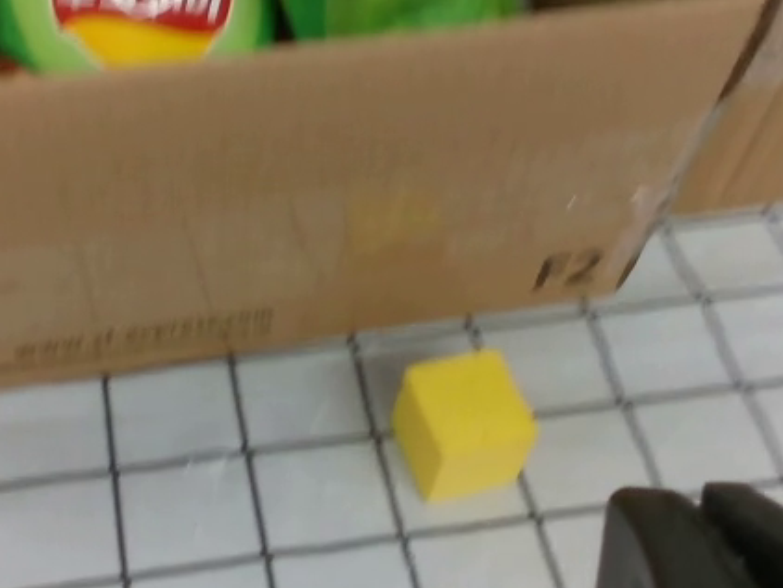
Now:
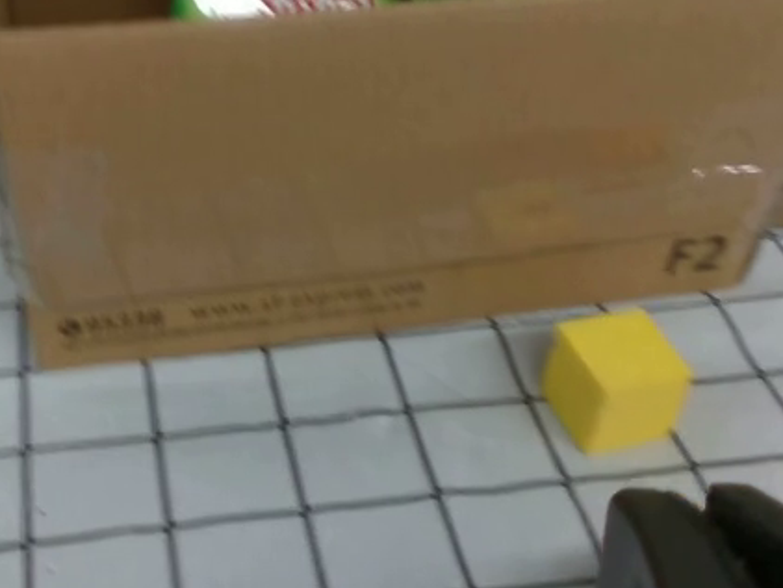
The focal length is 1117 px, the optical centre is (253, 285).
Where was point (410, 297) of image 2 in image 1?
[258, 326]
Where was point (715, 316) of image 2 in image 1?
[584, 333]
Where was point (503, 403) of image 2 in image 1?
[349, 441]
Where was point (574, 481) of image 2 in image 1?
[410, 536]
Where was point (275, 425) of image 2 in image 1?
[106, 472]
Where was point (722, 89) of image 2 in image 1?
[590, 131]
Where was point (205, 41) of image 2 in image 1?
out of view
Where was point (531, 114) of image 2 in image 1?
[374, 164]
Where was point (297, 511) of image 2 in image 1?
[117, 579]
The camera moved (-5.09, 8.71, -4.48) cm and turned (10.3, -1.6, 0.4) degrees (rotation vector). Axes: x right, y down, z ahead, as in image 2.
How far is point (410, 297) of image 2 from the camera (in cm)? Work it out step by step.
Match in image 1: (258, 326)
Lens distortion: small
Without the rotation = (258, 326) rotated by (-10.3, 1.6, -0.4) degrees = (291, 531)
Shift in y = 531 - 297 = 234 px
Pixels from centre = 531 - 285 = 246 px
Depth = (focal length * move down - pixels from centre * move ahead) / shift = (1117 * 8.71 - 246 * (-4.48)) / 234 = (9729.07 - (-1102.08)) / 234 = 10831.15 / 234 = 46.3 cm
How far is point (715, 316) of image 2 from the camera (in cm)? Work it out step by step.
Match in image 1: (584, 333)
Lens distortion: small
Without the rotation = (584, 333) rotated by (-10.3, 1.6, -0.4) degrees = (628, 537)
Shift in y = 537 - 316 = 221 px
Pixels from centre = 537 - 285 = 252 px
Depth = (focal length * move down - pixels from centre * move ahead) / shift = (1117 * 8.71 - 252 * (-4.48)) / 221 = (9729.07 - (-1128.96)) / 221 = 10858.03 / 221 = 49.1 cm
